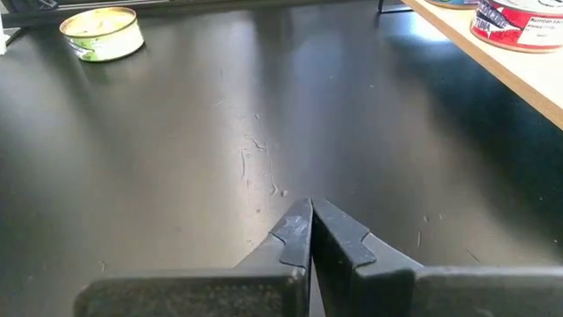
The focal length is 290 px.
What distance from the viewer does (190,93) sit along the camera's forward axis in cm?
29.5

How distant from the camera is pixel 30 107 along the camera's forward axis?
0.288 meters

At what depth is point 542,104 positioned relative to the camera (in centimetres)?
20.5

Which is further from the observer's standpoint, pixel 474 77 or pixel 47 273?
pixel 474 77

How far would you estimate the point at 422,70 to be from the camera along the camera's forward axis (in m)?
0.313

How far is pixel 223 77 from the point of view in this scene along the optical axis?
1.031 feet

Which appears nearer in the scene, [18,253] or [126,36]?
[18,253]

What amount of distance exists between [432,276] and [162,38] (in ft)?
1.416

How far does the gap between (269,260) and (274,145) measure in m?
0.180

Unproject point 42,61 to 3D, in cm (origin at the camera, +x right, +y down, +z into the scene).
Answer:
(-29.0, -11.7, 35.3)

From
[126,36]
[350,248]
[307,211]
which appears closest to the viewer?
[350,248]

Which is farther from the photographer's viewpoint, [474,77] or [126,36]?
[126,36]

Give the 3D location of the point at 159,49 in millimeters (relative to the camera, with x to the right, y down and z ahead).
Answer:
(-154, -138, 367)

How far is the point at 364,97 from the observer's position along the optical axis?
0.281 m

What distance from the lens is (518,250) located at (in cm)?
16.9

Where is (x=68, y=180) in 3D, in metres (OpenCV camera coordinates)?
(-0.161, 0.016, 0.219)

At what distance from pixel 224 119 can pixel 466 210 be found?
7.96 inches

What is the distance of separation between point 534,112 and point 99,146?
38.6 cm

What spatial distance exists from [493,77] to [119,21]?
17.24 inches

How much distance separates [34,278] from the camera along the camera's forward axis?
0.168 m

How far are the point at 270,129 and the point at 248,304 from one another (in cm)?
22.1

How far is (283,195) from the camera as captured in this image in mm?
203

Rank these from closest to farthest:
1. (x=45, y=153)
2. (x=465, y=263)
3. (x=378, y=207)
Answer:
(x=465, y=263)
(x=378, y=207)
(x=45, y=153)
